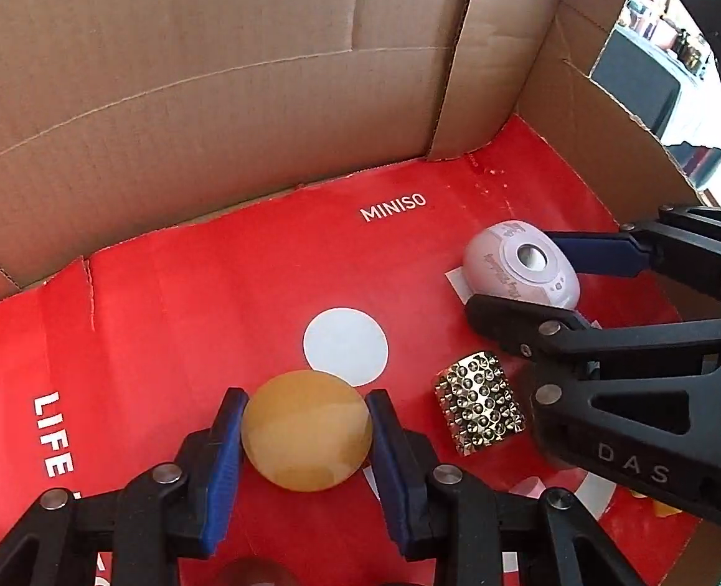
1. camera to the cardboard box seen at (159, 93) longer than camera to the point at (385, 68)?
No
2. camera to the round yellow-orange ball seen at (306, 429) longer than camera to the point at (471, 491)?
Yes
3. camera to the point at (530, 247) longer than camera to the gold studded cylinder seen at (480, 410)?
Yes
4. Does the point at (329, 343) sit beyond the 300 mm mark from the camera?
No
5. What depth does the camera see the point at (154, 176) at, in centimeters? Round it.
12 cm
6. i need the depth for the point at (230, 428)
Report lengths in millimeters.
91 mm
